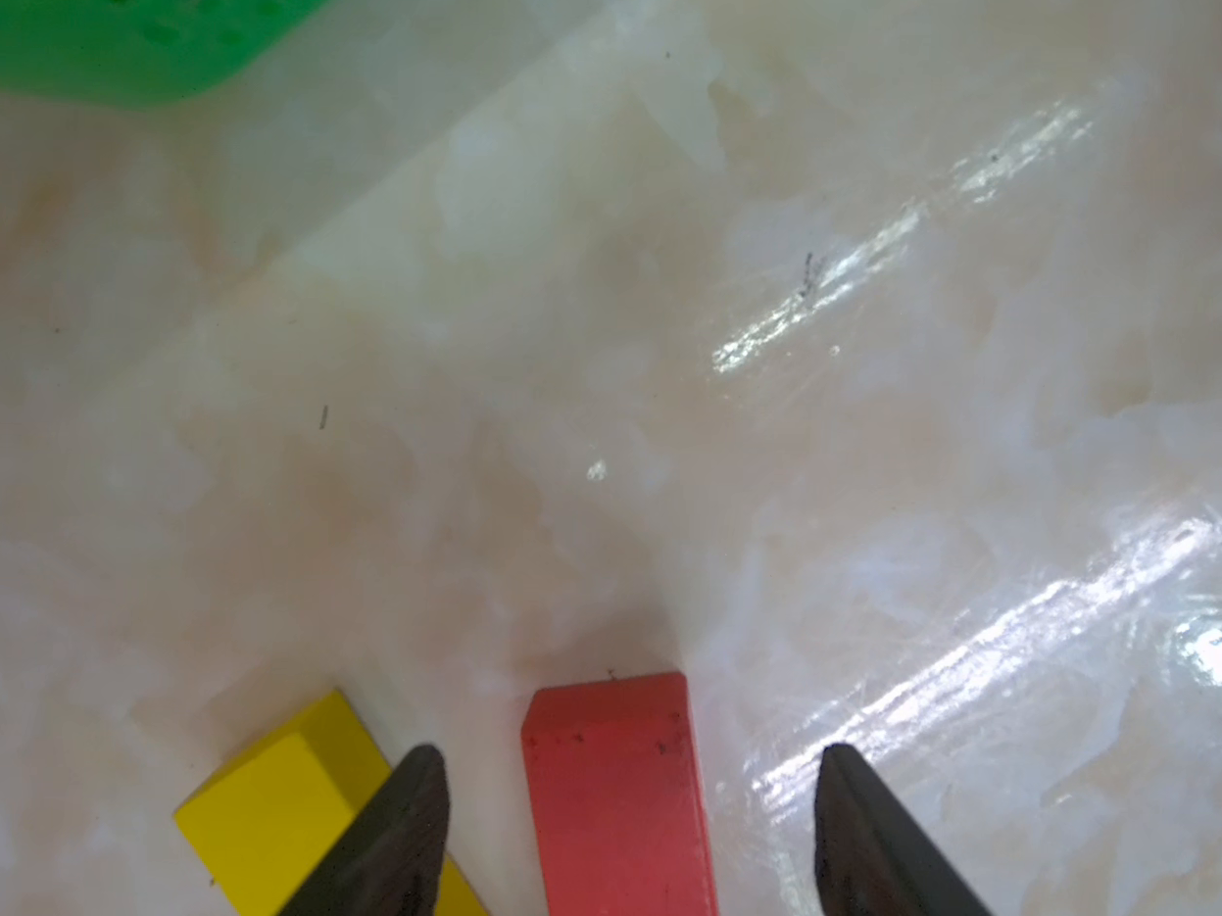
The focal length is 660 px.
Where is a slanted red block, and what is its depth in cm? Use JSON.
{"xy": [612, 771], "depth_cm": 11.4}
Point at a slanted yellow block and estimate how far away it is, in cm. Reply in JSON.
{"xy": [272, 808], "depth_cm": 11.7}
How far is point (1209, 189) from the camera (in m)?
0.11
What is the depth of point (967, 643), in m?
0.12
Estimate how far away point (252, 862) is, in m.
0.12
